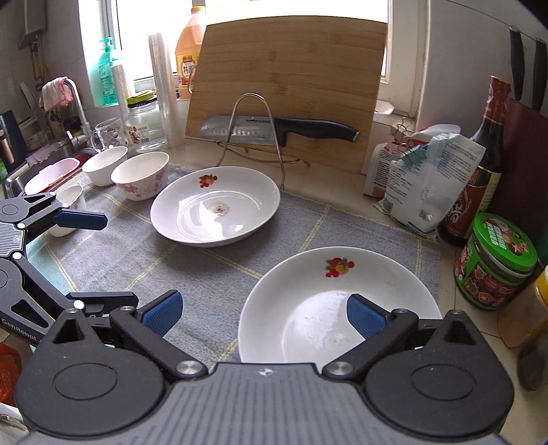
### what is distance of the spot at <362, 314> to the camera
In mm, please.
109 mm.

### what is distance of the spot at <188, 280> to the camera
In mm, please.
279 mm.

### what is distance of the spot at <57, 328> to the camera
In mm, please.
62 mm.

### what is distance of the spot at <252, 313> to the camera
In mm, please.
211 mm.

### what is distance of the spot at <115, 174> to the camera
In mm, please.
402 mm.

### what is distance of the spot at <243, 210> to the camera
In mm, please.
360 mm.

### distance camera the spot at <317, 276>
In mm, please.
The spot at <317, 276> sits about 255 mm away.

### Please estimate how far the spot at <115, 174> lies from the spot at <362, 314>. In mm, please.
Roughly 457 mm in a straight line.

